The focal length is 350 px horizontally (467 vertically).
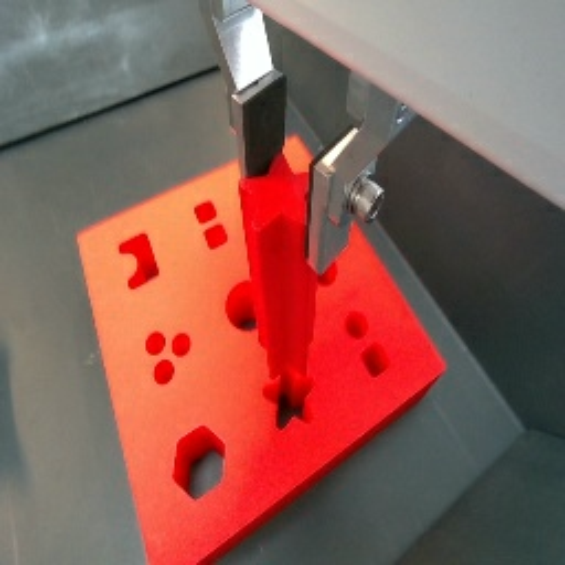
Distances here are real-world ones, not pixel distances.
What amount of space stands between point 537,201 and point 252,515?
260 mm

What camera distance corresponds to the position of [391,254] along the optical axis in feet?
1.21

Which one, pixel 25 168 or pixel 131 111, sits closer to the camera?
pixel 25 168

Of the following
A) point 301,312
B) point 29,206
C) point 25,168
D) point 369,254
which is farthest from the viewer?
point 25,168

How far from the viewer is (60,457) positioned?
0.28m

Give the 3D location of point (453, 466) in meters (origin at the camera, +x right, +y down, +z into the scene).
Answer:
(0.145, 0.113, 0.279)

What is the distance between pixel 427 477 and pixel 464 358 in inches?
3.78

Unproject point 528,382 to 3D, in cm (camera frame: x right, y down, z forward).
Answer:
(20.9, 6.3, 28.3)

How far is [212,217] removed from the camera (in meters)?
0.34

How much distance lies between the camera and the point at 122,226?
311mm

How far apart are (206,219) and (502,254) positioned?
0.854 ft

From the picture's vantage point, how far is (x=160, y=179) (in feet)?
1.33

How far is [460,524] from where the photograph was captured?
0.25 metres

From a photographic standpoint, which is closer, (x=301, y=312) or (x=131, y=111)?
(x=301, y=312)

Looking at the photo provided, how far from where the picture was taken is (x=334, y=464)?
259 mm

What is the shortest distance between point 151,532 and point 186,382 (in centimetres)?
7.4

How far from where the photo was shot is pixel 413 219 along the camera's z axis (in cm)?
34.6

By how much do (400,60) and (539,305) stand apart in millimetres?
266

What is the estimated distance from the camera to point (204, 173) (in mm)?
412

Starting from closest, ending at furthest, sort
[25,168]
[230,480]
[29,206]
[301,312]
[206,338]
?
1. [301,312]
2. [230,480]
3. [206,338]
4. [29,206]
5. [25,168]

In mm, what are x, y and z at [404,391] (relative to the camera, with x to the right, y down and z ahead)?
(95, 61, 253)

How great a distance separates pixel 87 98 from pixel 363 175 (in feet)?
1.50

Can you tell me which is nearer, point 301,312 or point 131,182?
point 301,312
